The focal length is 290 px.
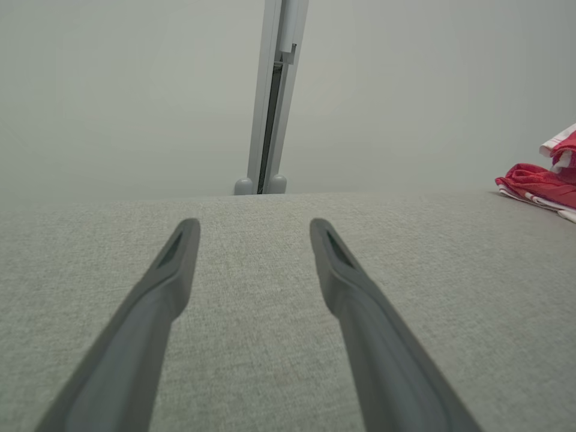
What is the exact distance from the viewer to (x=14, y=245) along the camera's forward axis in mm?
179

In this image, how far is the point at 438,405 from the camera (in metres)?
0.051

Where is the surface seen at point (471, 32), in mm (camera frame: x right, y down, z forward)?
(408, -411, 677)

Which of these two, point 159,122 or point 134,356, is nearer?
point 134,356

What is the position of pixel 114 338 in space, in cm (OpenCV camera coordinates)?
(-3.9, 2.7, 6.0)

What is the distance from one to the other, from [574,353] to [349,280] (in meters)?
0.175

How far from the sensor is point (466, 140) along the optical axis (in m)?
0.844

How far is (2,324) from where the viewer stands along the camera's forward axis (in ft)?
0.407

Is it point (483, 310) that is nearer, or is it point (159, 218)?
point (483, 310)

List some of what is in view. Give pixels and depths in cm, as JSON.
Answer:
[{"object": "pale wall", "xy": [61, 90], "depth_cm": 44.8}, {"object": "upright metal post", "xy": [270, 90], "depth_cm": 59.6}]

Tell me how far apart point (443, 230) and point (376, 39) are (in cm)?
50.1

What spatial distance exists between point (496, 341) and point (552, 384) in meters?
0.029

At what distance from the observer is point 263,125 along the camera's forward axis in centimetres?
61.7

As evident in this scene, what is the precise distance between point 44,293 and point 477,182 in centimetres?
110.3

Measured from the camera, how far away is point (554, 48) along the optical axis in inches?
31.02

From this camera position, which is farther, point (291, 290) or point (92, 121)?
point (92, 121)

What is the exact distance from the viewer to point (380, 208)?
1.009 feet

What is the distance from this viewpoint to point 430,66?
2.246 ft
